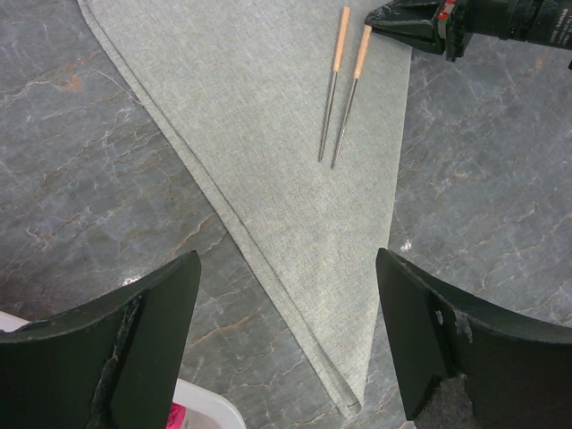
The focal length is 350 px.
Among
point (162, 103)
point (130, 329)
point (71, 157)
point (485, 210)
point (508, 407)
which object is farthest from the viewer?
point (485, 210)

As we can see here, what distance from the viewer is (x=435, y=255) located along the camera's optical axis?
0.400m

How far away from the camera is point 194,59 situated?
1.130 feet

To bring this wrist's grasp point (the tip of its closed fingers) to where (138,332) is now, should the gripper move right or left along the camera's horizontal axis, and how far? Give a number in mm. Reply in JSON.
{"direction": "left", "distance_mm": 38}

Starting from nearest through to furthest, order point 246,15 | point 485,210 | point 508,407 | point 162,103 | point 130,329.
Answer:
point 508,407 < point 130,329 < point 162,103 < point 246,15 < point 485,210

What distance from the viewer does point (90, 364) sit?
6.9cm

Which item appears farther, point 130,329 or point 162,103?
point 162,103

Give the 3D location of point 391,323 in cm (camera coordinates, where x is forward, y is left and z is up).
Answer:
(12.8, -3.7, -4.0)

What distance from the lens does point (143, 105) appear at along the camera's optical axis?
1.075 feet

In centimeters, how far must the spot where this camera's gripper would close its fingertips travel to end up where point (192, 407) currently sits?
13.7

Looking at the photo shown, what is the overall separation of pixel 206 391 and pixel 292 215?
18.3cm

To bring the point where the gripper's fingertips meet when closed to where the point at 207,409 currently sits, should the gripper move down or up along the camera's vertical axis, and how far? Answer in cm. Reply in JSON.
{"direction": "down", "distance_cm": 10.5}

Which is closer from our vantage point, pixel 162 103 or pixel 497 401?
pixel 497 401

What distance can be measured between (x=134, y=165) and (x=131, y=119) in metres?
0.044

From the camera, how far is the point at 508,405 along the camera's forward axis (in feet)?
0.206

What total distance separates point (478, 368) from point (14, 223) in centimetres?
34.9

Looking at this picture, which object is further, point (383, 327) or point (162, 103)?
point (383, 327)

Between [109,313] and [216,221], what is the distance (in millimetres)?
256

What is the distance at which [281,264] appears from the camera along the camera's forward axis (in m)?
0.347

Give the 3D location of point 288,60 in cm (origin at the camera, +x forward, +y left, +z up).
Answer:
(37.3, 0.3, 16.6)

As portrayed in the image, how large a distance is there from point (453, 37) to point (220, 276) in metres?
0.329

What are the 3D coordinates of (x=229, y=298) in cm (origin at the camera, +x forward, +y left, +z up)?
(33.2, 5.8, -7.9)

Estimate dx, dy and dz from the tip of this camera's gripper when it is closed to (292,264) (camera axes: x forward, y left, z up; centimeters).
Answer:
(20.1, -0.3, -3.1)

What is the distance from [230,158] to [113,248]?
13.4 cm

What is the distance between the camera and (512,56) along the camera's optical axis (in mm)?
469

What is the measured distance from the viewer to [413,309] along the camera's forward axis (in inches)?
4.10

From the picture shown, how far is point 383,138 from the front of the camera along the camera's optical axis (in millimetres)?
395
